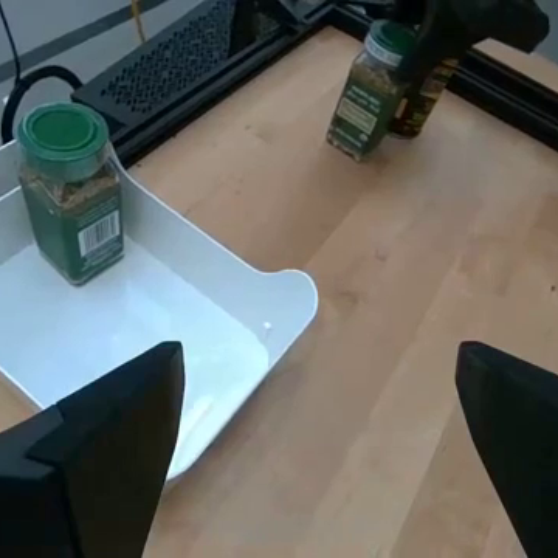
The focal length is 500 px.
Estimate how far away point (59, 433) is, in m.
0.07
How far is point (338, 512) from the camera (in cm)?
28.6
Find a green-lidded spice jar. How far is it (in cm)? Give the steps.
Pixel: (372, 87)
Edges: (348, 80), (399, 99)
Size in pixels = sqrt((399 - 348)**2 + (99 - 80)**2) = 54 px
Real size ~ 4.3 cm
Depth = focal length * real size / size in pixels = 500 * 4.3 / 54 = 39.8 cm
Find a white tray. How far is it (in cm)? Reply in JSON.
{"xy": [53, 332], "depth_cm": 30.6}
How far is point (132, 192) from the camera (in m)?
0.32
